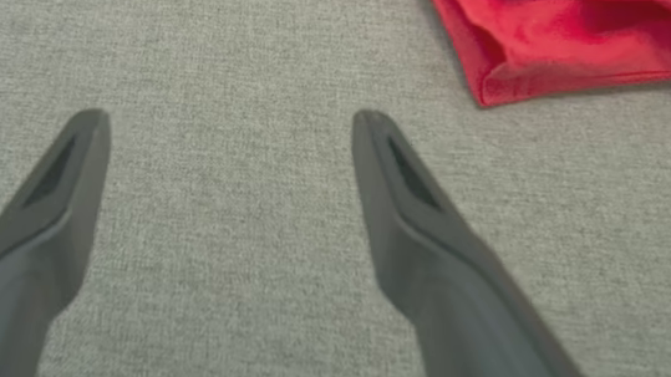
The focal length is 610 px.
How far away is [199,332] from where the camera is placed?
0.17 meters

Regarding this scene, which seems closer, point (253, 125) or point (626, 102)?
point (253, 125)

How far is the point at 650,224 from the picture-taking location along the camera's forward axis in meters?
0.21

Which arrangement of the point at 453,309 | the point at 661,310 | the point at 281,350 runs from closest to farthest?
1. the point at 453,309
2. the point at 281,350
3. the point at 661,310

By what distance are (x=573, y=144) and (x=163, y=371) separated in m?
0.15

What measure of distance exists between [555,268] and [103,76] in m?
0.15

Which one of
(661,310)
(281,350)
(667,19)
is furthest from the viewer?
(667,19)

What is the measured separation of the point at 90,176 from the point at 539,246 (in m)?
0.15

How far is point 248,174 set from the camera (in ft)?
0.62

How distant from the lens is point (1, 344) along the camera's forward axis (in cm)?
6.5

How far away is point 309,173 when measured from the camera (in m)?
0.20

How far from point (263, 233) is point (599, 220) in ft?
0.34

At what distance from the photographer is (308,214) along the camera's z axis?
18.8 cm

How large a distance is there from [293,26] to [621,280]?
132 mm

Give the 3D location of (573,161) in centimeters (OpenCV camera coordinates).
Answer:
(7.6, -1.0, 21.7)

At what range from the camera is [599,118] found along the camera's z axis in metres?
0.23

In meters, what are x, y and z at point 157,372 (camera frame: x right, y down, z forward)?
(-0.047, 0.049, 0.162)

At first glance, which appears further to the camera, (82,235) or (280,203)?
(280,203)

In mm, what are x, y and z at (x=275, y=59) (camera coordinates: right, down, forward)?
(-21, -46, 215)

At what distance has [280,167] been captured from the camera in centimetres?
19.4

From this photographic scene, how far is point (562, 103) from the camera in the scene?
228mm

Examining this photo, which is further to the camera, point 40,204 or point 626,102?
point 626,102

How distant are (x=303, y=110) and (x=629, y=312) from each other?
111 millimetres
